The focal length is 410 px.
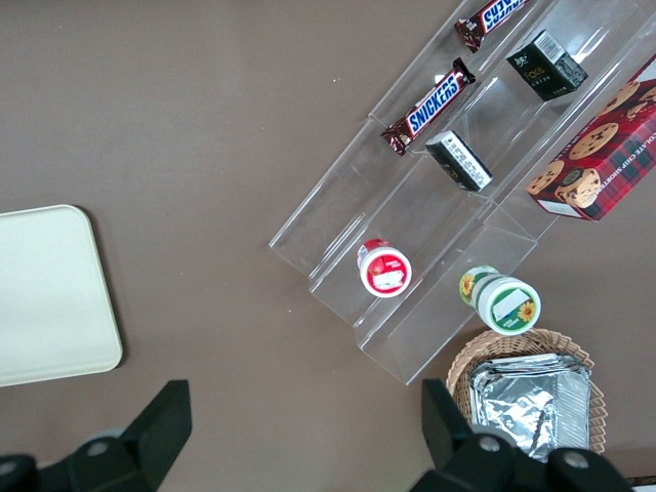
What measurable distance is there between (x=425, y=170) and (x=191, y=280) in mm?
386

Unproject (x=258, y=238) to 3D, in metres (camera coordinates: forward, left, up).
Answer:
(0.608, 0.113, 0.007)

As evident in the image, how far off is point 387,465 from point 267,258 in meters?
0.403

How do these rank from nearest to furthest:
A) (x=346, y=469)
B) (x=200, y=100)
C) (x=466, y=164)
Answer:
(x=466, y=164)
(x=200, y=100)
(x=346, y=469)

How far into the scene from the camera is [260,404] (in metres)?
0.653

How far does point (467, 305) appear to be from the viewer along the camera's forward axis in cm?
50.0

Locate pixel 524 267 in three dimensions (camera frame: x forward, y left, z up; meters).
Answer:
(0.628, -0.292, -0.037)

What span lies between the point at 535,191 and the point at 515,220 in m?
0.070

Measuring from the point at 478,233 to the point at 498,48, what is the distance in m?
0.242

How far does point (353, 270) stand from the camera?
1.945 ft

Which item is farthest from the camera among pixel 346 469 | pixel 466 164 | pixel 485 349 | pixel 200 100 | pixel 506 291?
pixel 346 469

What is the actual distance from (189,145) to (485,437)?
0.569m

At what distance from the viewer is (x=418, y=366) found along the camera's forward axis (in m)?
0.522

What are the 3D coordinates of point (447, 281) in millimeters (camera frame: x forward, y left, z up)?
(494, -137, -47)

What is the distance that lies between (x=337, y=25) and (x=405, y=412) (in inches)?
23.47

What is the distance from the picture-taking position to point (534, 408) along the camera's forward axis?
0.605m

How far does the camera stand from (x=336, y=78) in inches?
22.47

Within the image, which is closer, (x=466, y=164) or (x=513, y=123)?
(x=466, y=164)

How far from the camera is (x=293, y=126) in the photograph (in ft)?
1.903

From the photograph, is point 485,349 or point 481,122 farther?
point 485,349

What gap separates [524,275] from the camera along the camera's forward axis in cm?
63.0

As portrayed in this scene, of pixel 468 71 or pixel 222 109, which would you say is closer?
pixel 468 71

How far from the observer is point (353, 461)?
2.225ft
